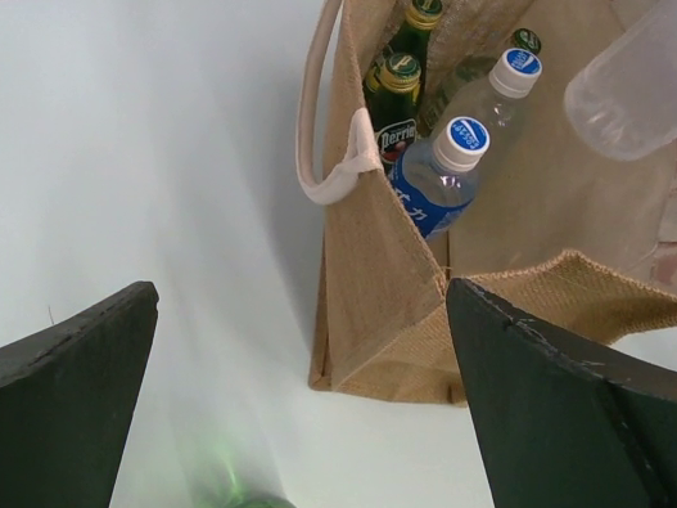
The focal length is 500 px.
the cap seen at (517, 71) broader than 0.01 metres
Yes.

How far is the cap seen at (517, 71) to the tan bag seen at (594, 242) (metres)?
Somewhere around 0.131 metres.

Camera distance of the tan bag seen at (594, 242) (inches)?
13.7 inches.

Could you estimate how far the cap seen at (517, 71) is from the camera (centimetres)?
35.1 centimetres from the camera.

